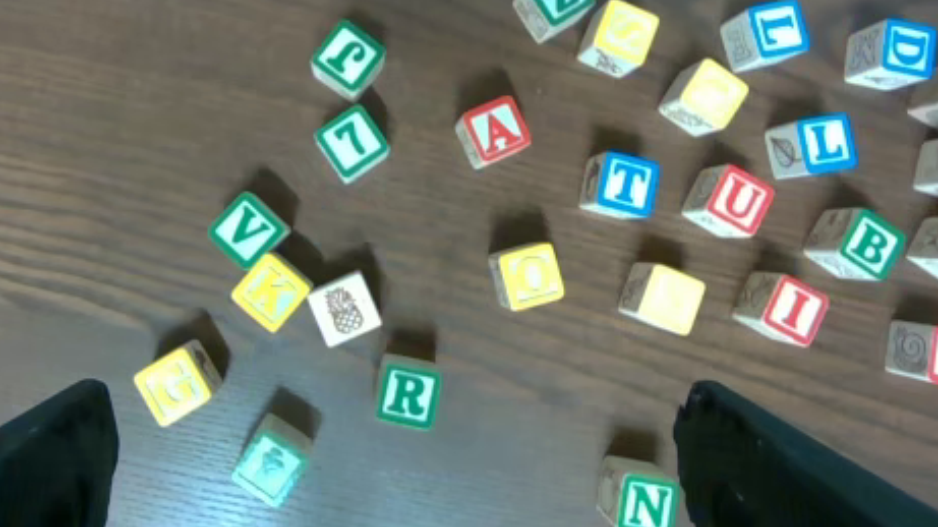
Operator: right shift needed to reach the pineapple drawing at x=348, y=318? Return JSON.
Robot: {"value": false}
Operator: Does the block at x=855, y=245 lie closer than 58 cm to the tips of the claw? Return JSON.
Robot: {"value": true}
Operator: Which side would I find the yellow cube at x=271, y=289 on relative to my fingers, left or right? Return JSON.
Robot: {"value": "left"}
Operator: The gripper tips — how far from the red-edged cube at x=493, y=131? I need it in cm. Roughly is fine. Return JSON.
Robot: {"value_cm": 27}
